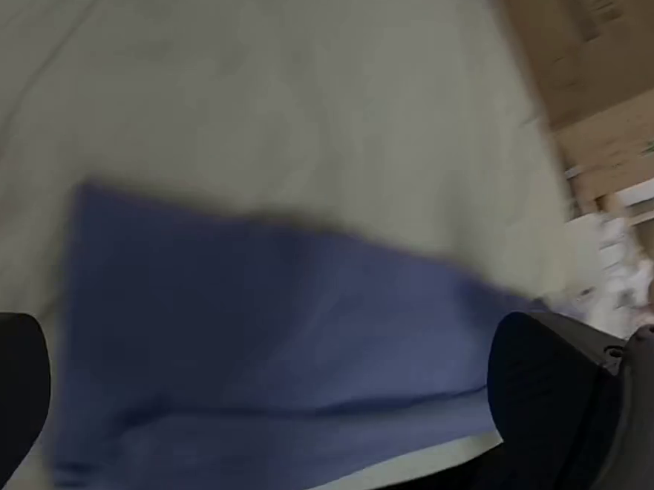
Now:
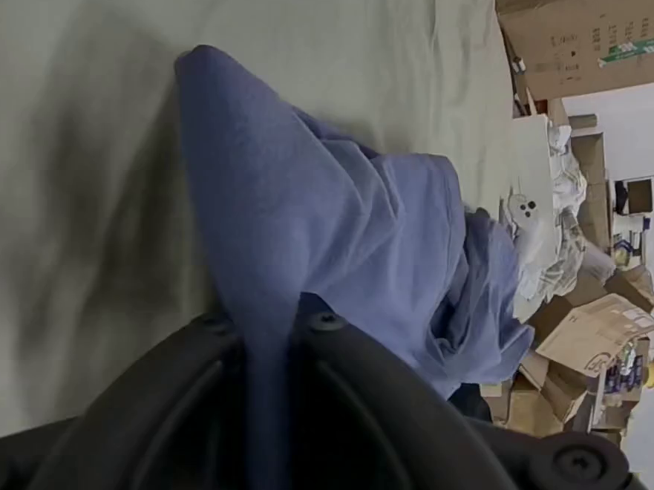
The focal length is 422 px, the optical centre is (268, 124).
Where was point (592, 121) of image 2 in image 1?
[653, 204]
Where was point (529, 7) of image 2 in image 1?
[573, 122]
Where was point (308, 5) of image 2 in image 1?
[420, 185]
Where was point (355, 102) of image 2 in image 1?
[450, 237]
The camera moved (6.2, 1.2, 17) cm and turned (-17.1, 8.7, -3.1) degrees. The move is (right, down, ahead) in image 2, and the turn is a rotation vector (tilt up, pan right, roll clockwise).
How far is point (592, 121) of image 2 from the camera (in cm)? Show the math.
In image 1: (653, 204)
Lens distortion: too large to triangulate
Depth by eye ≈ 229.4 cm
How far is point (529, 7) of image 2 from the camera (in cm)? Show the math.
In image 1: (573, 122)
Lens distortion: too large to triangulate
Depth by eye ≈ 73.2 cm
